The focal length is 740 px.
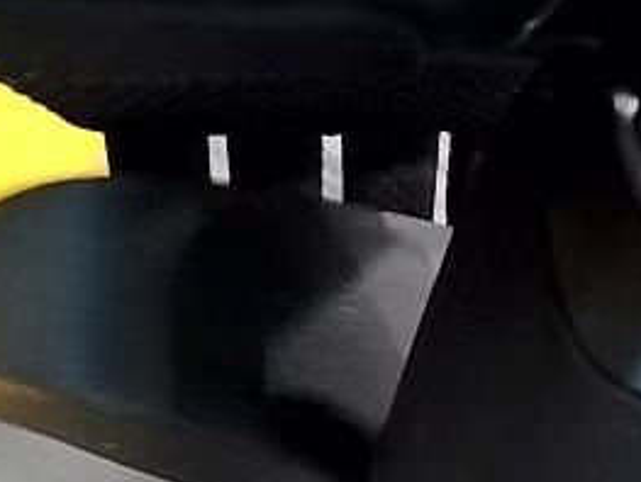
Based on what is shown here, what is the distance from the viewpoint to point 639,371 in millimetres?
62

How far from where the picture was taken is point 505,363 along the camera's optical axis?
7.1 cm

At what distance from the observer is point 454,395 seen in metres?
0.078

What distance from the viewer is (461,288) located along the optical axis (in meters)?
0.076

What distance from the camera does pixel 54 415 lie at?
0.104 metres

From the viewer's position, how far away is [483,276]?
7.2 cm

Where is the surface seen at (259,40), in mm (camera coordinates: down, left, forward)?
(-18, 5, 68)

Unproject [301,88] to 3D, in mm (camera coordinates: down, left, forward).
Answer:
(-18, 2, 89)

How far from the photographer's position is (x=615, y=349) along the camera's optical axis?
0.062 metres

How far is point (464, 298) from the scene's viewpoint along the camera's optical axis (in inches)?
2.97

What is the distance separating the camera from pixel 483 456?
76 mm

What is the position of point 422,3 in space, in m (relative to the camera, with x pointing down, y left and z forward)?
(-0.019, -0.008, 0.062)
